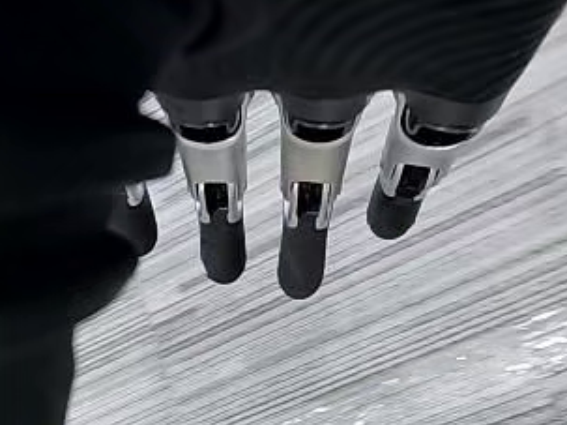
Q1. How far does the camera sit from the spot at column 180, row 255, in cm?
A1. 63.1

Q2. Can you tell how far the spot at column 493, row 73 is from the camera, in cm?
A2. 8.5

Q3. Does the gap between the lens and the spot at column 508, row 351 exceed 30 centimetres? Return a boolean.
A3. true

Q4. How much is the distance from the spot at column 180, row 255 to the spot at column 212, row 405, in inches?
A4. 6.8

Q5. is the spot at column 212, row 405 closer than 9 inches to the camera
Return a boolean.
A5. false

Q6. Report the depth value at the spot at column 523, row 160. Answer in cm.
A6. 54.6

